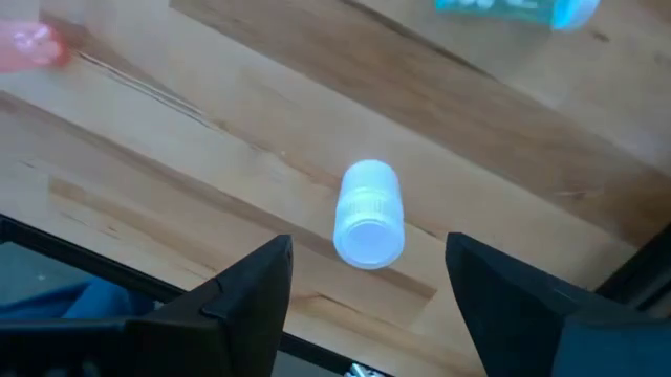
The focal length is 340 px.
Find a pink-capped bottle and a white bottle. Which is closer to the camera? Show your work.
Pink-capped bottle: at (34, 48), depth ≈ 18.5 cm
White bottle: at (369, 234), depth ≈ 14.0 cm
Comparison: 14.0 < 18.5
Closer to the camera: white bottle
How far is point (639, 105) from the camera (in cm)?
17.4
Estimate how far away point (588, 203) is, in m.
0.20
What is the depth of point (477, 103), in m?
0.18
